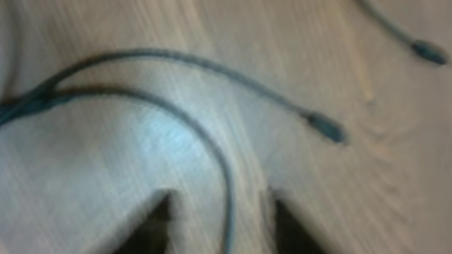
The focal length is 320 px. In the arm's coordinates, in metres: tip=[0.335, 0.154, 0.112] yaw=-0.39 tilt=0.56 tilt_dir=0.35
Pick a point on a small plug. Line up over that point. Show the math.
Small plug: pixel (331, 130)
Going straight down, the gripper lands at: (144, 130)
Error right in the picture ~ 0.152 m
Error up in the picture ~ -0.011 m
Picture right, in the arm's axes = (cos(yaw), sin(yaw)) = (cos(-0.39), sin(-0.39)) = (0.925, -0.380)
Picture up, in the arm's axes = (-sin(yaw), cos(yaw)) = (0.380, 0.925)
Move = error right * picture right + error up * picture up = 0.152 * (0.925, -0.380) + (-0.011) * (0.380, 0.925) = (0.136, -0.068) m
Goal = tip + move = (0.335, 0.154) + (0.136, -0.068) = (0.471, 0.086) m
Distance to move = sqrt(0.136**2 + (-0.068)**2) = 0.152 m
Lined up before moving (within 0.02 m)? 0.152 >= 0.02, so no
